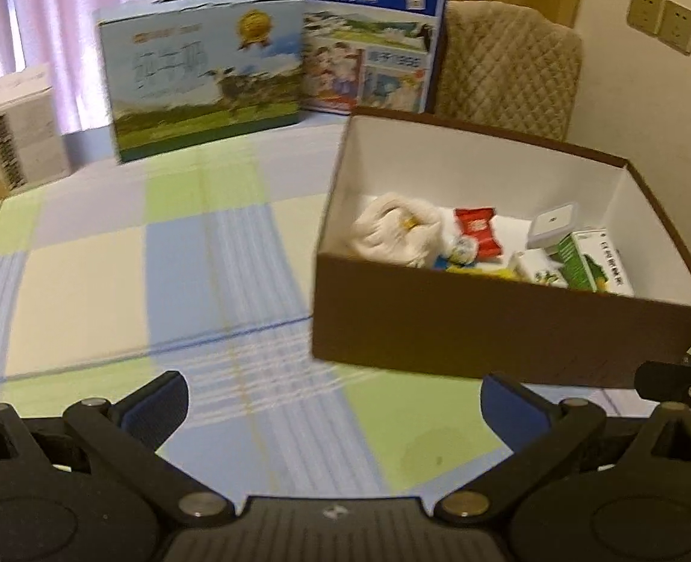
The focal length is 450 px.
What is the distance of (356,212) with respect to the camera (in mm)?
512

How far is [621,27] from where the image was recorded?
0.708 meters

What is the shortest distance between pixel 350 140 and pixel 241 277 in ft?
0.580

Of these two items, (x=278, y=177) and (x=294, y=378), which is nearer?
(x=294, y=378)

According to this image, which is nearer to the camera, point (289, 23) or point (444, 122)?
point (444, 122)

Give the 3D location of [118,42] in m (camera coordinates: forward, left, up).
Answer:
(0.431, 0.269, 0.282)

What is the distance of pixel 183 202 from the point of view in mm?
500

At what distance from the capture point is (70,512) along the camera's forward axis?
0.167 feet

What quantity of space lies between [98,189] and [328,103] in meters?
0.375

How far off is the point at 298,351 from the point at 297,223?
17.1cm

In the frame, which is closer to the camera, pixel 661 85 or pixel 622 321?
pixel 622 321

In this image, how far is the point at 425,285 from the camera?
0.962 feet

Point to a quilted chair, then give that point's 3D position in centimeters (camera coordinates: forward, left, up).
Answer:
(510, 64), at (76.9, -32.7, 42.3)

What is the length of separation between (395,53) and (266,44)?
0.191m

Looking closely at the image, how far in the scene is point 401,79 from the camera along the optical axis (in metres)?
0.627

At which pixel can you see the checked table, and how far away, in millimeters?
[107, 291], 394 millimeters

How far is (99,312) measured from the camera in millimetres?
376

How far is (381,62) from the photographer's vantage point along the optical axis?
614 millimetres

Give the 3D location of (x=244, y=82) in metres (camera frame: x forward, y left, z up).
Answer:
(0.559, 0.138, 0.270)
